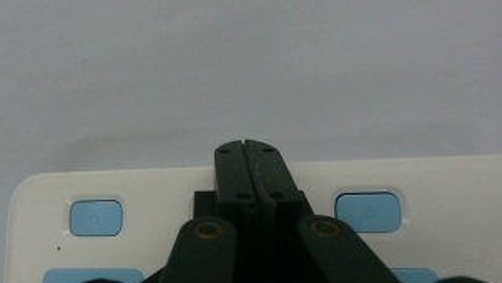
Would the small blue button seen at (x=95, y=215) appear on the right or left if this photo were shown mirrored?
right
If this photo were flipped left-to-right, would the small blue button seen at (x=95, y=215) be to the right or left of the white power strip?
right
